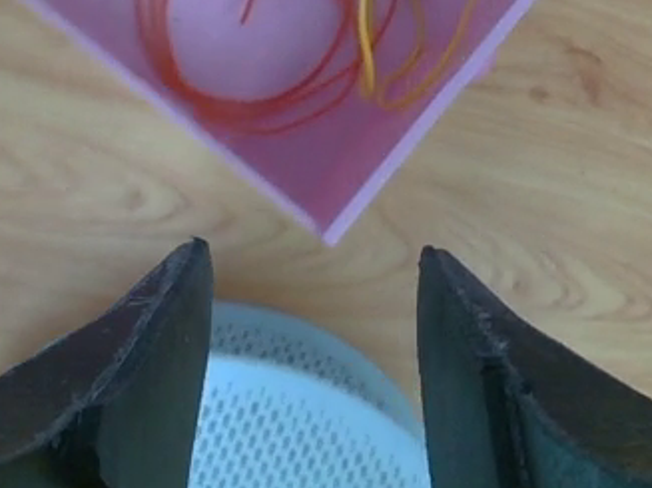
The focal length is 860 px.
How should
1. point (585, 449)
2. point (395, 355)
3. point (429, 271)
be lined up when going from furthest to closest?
point (395, 355) > point (429, 271) > point (585, 449)

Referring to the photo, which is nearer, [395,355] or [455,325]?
[455,325]

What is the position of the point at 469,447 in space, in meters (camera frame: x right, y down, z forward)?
(0.016, 0.023, 0.101)

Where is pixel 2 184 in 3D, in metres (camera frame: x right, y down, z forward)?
(-0.117, -0.022, 0.310)

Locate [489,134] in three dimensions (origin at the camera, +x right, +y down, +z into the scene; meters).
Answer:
(0.062, -0.042, 0.325)

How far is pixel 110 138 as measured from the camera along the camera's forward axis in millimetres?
311

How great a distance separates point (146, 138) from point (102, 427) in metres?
0.247

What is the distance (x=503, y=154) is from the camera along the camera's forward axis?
1.071ft

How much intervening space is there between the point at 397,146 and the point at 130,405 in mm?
172

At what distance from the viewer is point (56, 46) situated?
0.303 meters

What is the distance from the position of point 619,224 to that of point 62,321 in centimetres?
21.5

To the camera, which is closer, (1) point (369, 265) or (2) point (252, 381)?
(2) point (252, 381)

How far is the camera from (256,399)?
0.265 meters

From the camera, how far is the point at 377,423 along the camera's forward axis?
0.270 m

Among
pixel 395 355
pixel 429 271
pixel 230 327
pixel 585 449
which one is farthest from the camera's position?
pixel 395 355

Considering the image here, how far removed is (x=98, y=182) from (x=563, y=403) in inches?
10.04

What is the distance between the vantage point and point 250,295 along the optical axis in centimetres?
32.7

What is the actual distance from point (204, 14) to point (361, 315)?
12.7 cm

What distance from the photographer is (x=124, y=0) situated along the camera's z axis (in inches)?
11.75

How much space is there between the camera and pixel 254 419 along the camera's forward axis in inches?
10.46

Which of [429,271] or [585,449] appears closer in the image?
[585,449]

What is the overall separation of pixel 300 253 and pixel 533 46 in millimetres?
117

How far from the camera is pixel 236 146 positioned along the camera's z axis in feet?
1.020
